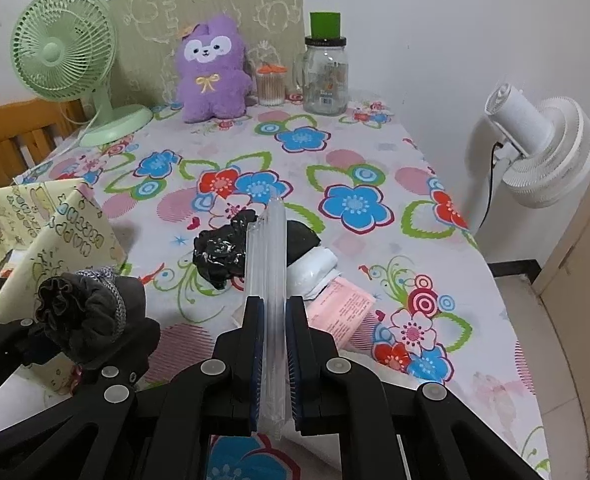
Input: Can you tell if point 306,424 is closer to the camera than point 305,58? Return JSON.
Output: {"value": true}
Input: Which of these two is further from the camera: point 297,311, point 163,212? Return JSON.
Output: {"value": "point 163,212"}
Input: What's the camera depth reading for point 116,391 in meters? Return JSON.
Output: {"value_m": 0.064}
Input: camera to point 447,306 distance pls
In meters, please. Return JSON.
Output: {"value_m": 0.236}
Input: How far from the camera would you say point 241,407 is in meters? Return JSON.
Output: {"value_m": 0.070}
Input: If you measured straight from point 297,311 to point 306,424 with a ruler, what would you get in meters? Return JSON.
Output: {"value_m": 0.046}
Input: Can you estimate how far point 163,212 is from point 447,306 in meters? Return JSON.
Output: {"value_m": 0.307}
